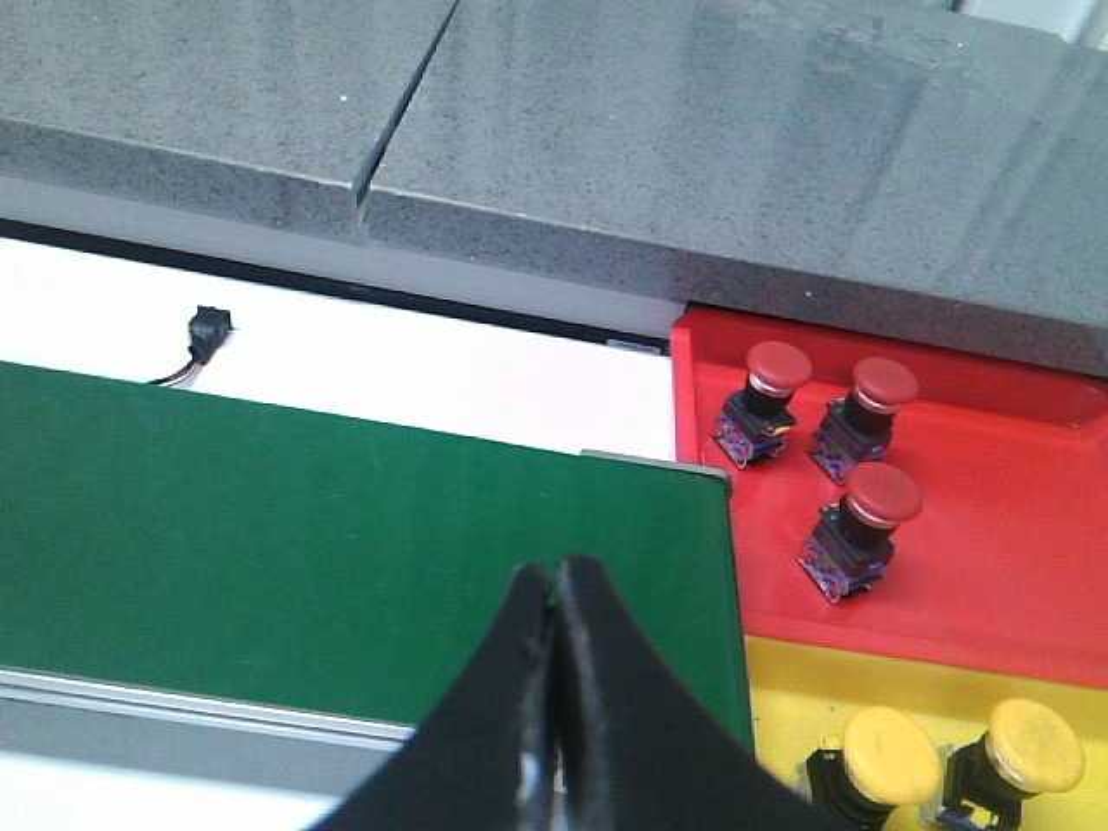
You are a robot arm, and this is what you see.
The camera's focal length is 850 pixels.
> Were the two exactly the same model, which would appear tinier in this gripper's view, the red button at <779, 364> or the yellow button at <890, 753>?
the red button
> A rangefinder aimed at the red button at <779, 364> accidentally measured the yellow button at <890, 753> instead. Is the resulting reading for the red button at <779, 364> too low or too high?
too low
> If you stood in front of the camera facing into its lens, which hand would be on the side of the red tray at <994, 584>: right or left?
left
